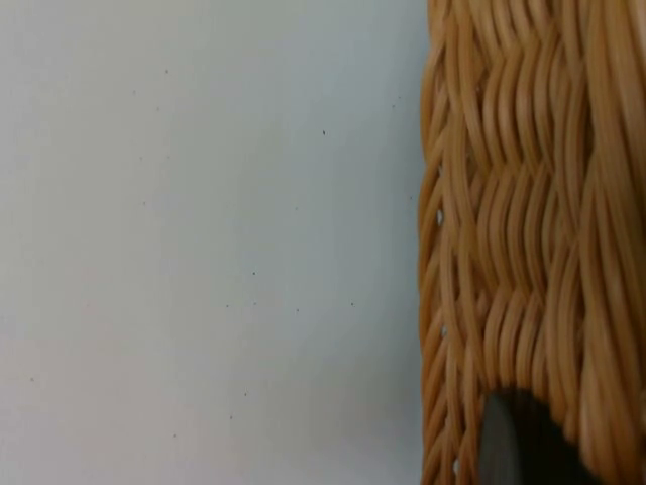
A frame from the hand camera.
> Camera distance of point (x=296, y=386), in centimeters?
26.0 centimeters.
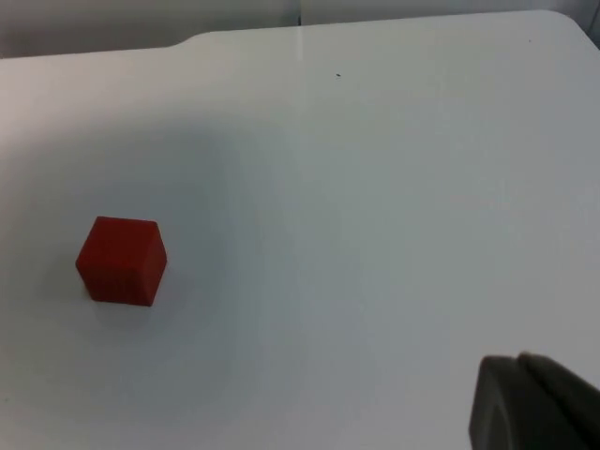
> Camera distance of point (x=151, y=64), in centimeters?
68.8 centimeters.
